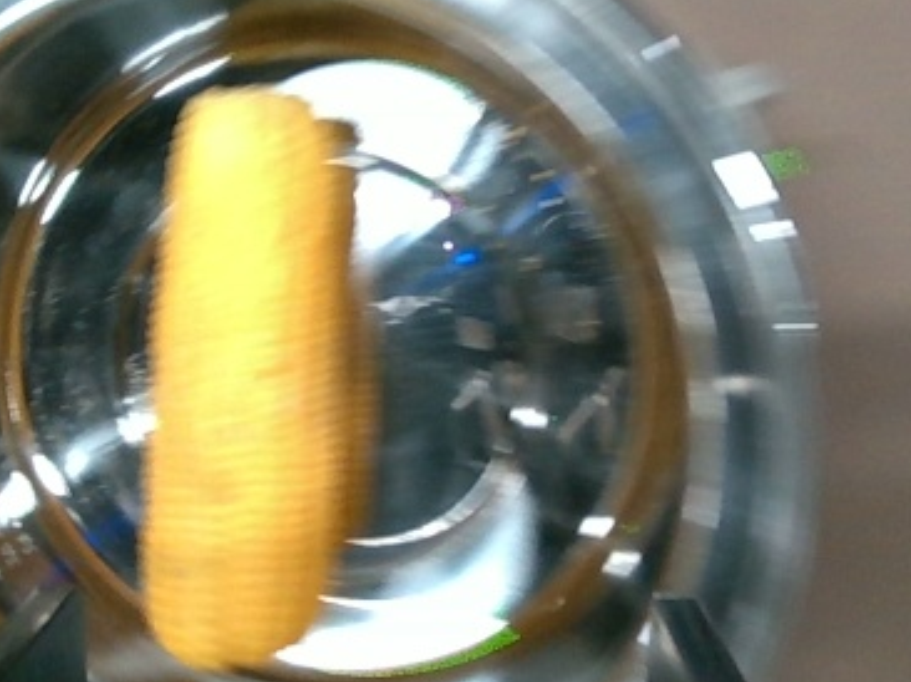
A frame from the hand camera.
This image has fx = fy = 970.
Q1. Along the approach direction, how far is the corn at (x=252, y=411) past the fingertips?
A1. Estimated 2.1 inches.

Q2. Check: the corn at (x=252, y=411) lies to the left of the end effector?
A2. yes

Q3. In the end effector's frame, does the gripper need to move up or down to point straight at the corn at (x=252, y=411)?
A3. It's up in the gripper's frame.

